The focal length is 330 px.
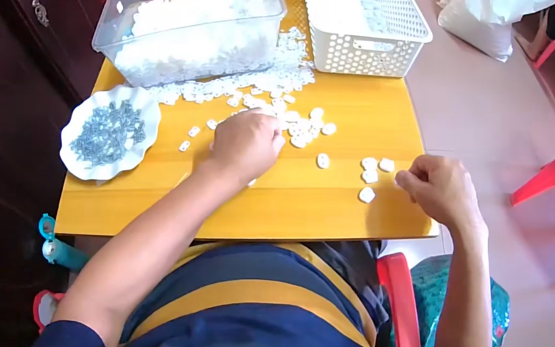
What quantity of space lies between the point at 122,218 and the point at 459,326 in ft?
1.580

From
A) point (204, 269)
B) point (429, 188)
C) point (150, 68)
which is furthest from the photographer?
point (150, 68)

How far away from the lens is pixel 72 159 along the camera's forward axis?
18.60 inches

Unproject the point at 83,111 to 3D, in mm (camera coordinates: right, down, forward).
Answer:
(-346, -119, 519)

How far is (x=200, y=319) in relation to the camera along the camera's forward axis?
0.974ft

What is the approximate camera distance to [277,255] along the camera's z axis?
444 mm

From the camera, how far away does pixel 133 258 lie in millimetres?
315

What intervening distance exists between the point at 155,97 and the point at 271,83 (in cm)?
20.4

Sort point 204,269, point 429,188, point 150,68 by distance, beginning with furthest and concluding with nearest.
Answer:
point 150,68, point 204,269, point 429,188

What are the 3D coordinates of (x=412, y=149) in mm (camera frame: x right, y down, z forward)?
(219, -41, 509)

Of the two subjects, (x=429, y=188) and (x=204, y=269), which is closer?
(x=429, y=188)

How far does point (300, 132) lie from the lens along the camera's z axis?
51.4cm

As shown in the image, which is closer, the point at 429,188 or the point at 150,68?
the point at 429,188

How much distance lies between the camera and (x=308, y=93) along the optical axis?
0.549 meters

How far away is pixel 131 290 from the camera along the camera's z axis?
1.029 ft

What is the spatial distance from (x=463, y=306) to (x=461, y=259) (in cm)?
5.5

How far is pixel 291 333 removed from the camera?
11.53 inches

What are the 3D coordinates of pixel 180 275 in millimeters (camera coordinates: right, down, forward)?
(-128, 135, 412)

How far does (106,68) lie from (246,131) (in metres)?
0.387

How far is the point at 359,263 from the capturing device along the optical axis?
0.499m

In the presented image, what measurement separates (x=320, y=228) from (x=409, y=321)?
182mm

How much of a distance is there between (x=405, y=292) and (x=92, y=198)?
1.590 feet
